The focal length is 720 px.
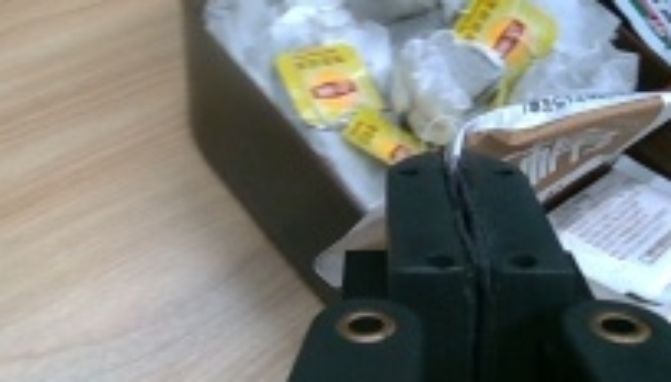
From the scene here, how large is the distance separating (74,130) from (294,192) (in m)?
0.093

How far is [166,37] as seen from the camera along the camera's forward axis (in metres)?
0.278

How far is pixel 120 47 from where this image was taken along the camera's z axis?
0.272 meters

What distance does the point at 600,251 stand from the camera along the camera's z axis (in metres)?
0.214

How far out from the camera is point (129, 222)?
0.764 ft

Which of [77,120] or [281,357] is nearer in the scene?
[281,357]

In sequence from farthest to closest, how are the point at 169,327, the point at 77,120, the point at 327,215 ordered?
1. the point at 77,120
2. the point at 169,327
3. the point at 327,215

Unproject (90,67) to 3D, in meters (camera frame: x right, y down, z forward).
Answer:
(-0.089, -0.045, 0.265)

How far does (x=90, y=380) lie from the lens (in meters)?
0.205

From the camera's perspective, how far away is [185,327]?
217mm

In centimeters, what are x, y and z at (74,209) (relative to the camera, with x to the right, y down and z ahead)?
(-8.3, 0.6, 23.3)

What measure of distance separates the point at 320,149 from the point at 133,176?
79 mm

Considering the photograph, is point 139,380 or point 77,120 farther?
point 77,120

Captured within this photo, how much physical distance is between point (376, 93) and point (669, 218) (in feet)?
0.345

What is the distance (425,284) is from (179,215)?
170 mm

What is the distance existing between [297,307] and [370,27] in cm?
9.7

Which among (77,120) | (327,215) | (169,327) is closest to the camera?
(327,215)

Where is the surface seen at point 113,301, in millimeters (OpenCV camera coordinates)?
(-66, 33, 218)

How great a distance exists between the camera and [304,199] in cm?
19.8

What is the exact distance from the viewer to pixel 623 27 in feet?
0.777

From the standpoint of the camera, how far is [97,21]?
278 mm

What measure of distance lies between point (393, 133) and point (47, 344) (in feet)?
0.384
